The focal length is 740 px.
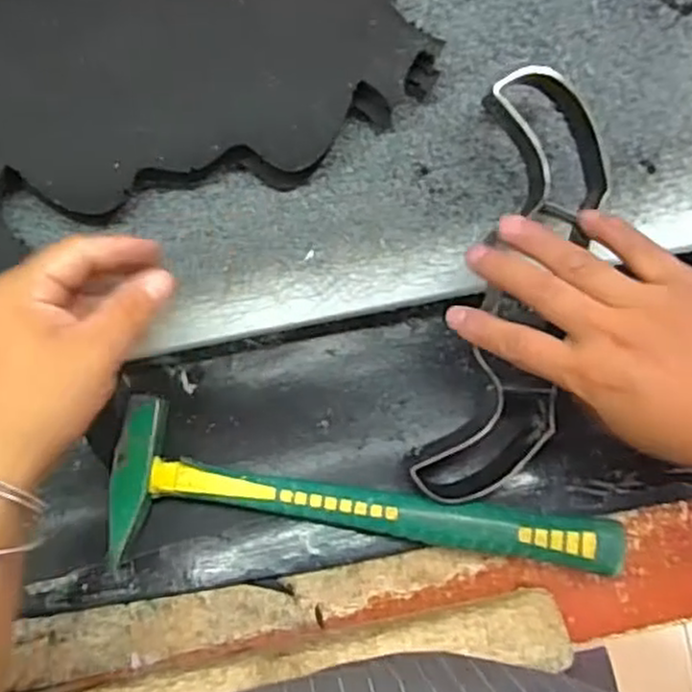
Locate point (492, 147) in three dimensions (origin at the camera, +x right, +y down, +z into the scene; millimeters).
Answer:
(86, -118, 449)

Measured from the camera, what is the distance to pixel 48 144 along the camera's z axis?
0.41 m

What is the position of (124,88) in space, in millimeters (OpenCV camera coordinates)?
(-130, -149, 422)

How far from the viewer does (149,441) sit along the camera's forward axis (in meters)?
0.44

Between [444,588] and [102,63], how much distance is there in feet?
1.22

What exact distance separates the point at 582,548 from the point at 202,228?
28.7 cm

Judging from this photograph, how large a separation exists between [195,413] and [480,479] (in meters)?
0.18

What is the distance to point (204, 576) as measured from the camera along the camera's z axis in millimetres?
441

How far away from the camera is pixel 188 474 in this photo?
44.2 centimetres

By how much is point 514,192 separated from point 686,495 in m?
0.21

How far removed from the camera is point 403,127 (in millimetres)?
450

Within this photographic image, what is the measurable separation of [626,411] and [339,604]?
8.10 inches

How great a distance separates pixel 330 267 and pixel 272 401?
94mm

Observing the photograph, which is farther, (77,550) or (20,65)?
(77,550)

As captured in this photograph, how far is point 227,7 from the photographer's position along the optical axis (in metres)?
0.42

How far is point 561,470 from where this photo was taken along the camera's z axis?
0.46m

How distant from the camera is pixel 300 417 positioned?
46.9 cm

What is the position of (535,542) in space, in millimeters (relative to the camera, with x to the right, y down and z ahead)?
(106, 113, 429)

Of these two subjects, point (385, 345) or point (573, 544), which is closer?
point (573, 544)

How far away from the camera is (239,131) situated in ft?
1.37
